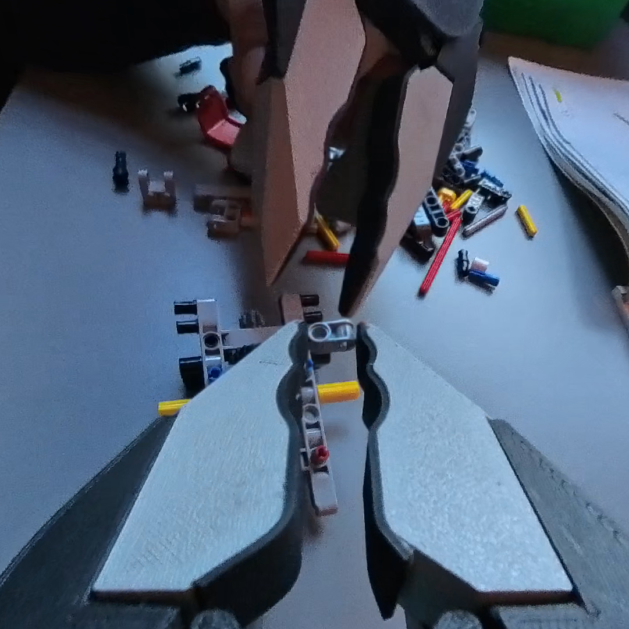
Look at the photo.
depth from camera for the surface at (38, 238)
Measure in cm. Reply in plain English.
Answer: The distance from the camera to the surface at (38, 238) is 23.0 cm.
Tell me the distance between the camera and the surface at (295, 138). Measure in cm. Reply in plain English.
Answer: In camera coordinates, the surface at (295, 138) has a depth of 15.9 cm.
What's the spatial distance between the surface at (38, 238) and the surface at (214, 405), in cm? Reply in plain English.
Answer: From the surface at (38, 238) to the surface at (214, 405) it is 17.7 cm.
